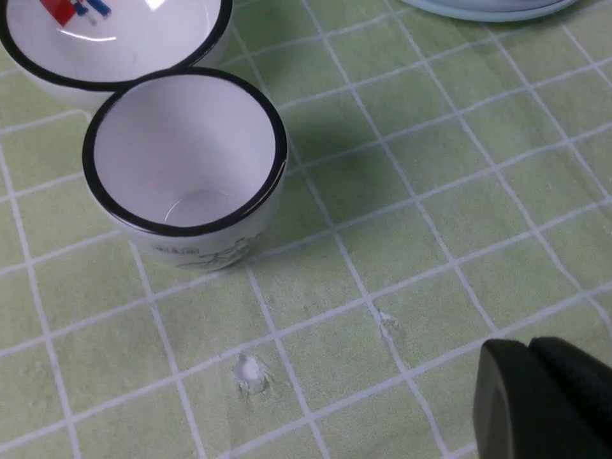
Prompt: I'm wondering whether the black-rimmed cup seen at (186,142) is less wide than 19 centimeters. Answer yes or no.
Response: Yes.

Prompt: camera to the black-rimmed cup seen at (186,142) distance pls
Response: About 25.7 centimeters.

